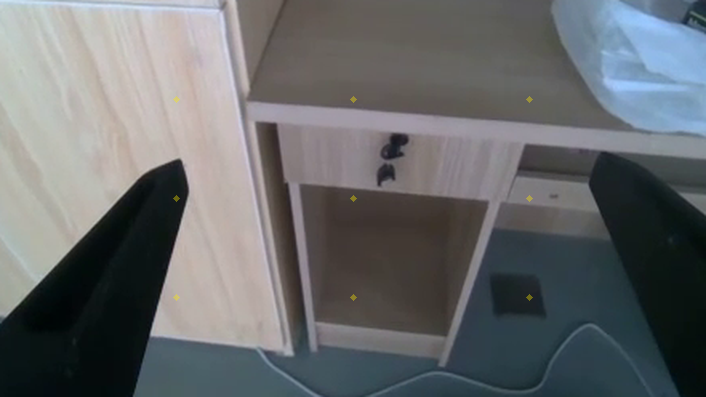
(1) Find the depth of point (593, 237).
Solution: 129.3 centimeters
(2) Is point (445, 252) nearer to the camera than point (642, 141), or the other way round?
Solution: point (642, 141)
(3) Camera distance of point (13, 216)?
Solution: 76.9 centimeters
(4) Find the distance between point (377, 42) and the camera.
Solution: 66.1 centimeters
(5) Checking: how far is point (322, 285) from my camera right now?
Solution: 106.7 centimeters
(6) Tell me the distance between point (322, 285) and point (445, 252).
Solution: 26.7 centimeters
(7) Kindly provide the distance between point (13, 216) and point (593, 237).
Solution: 121.2 centimeters
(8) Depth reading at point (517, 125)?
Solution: 57.4 centimeters
